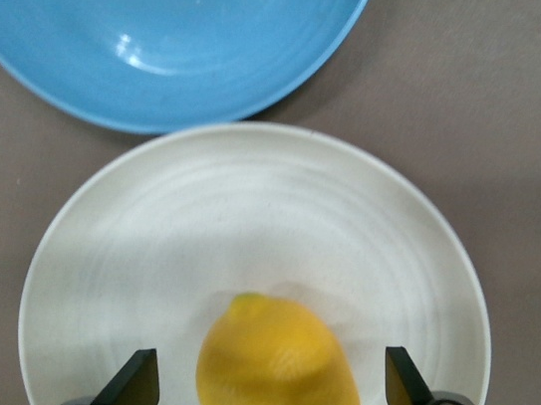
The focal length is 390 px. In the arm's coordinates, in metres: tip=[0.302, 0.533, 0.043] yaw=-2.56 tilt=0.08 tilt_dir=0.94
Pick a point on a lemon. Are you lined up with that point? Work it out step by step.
Lemon: pixel (276, 373)
Going straight down, the gripper lands at: (272, 354)
Gap right in the picture ≈ 0.003 m
Gap up in the picture ≈ -0.001 m
Picture right, in the arm's axes = (cos(yaw), sin(yaw)) = (cos(-2.56), sin(-2.56)) = (-0.836, -0.549)
Picture up, in the arm's axes = (-sin(yaw), cos(yaw)) = (0.549, -0.836)
Move = gap right · picture right + gap up · picture up = 0.003 · (-0.836, -0.549) + (-0.001) · (0.549, -0.836) = (-0.003, -0.001) m
Target = tip + move = (0.302, 0.533) + (-0.003, -0.001) = (0.299, 0.532) m
Length of the move = √((-0.003)² + (-0.001)²) = 0.003 m
Lined up (within 0.02 m)? 0.003 < 0.02, so yes
